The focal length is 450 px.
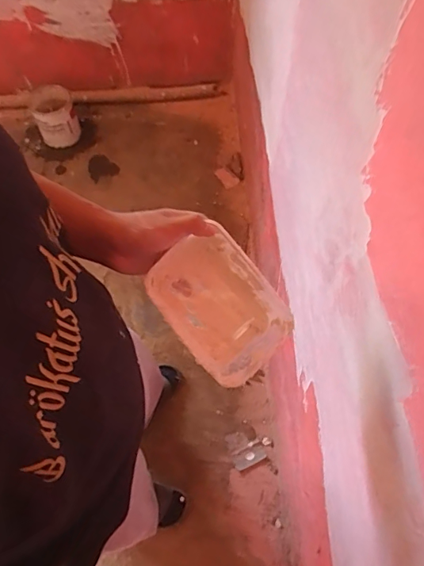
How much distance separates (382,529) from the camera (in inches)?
20.30

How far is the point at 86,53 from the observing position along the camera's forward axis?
227.8 cm

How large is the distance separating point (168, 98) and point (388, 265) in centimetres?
214.8

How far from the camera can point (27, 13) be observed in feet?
6.86

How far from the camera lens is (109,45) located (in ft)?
7.46

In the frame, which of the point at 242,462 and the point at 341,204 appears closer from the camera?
the point at 341,204

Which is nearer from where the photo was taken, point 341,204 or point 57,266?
point 57,266

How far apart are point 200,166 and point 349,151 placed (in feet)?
5.42

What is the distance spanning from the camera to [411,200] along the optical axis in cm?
41.3

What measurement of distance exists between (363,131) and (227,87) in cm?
202.9

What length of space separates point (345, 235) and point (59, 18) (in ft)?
6.67

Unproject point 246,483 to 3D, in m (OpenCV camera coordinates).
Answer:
(0.108, 0.638, 1.418)

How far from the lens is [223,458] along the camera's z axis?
1453mm

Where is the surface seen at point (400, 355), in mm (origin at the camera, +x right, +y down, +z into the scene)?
(187, 72, 447)

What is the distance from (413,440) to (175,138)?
2.04 m

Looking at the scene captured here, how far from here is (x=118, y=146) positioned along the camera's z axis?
224.6cm

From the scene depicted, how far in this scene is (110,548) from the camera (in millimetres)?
598

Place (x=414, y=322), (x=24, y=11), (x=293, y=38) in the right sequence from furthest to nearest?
(x=24, y=11), (x=293, y=38), (x=414, y=322)

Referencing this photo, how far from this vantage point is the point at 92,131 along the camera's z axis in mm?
2298

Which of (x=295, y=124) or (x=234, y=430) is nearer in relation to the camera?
(x=295, y=124)

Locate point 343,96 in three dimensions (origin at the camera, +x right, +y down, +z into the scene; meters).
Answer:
(0.178, -0.252, 0.624)

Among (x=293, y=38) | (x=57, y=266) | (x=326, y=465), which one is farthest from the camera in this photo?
(x=293, y=38)

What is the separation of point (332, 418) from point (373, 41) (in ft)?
1.77
